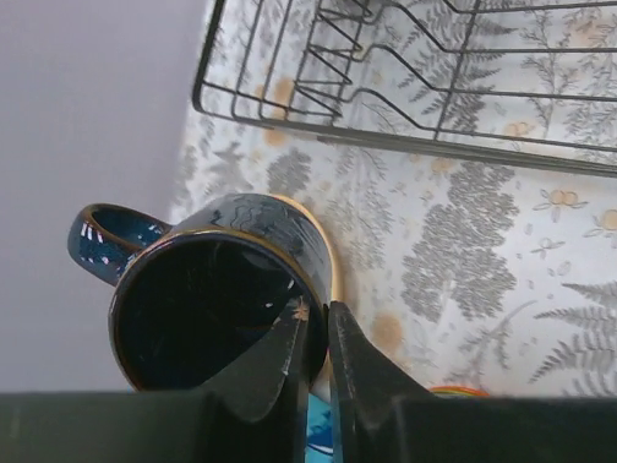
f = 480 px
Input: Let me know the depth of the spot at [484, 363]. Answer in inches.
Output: 13.0 inches
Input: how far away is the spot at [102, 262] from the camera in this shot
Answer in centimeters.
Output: 14.5 centimeters
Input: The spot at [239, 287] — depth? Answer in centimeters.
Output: 20.0 centimeters
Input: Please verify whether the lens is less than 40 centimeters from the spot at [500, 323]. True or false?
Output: true
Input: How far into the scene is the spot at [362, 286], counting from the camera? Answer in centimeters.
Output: 41.1 centimeters
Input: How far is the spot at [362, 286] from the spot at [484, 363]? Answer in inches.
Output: 4.7 inches
